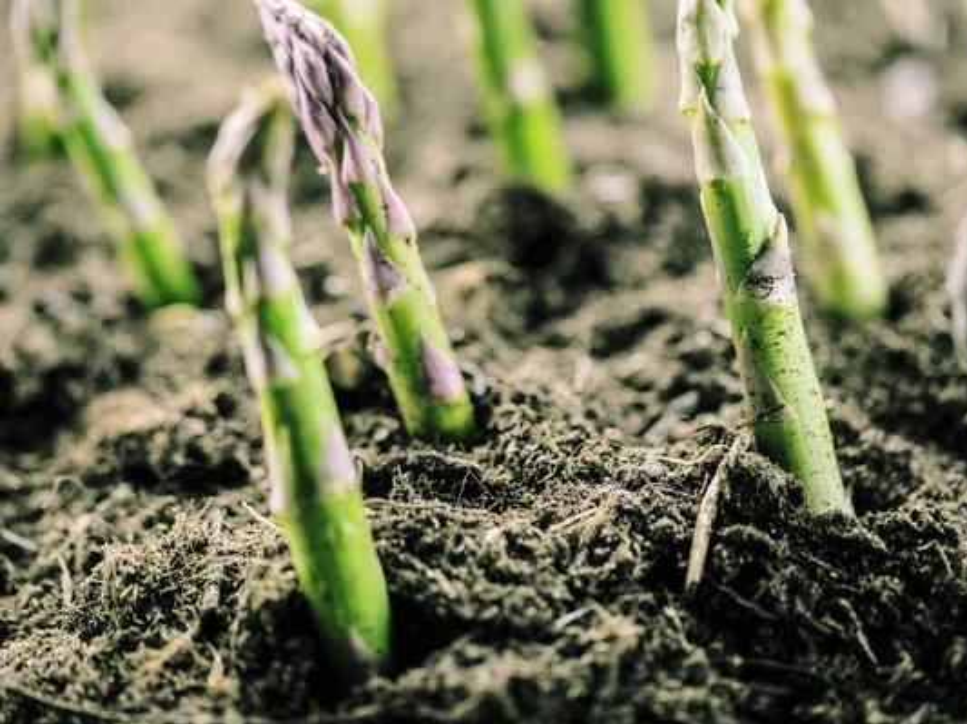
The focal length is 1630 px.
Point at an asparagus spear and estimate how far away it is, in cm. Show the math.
Pixel: (296, 387)
Edge pixels: (236, 109), (356, 675)
Apparent size = √((356 − 236)² + (675 − 109)²) = 579 px
True size ≈ 11.5 cm
Depth = focal length × true size / apparent size = 1630 × 11.5 / 579 = 32.4 cm
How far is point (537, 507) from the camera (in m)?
0.369
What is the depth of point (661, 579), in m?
0.357
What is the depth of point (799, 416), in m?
0.368
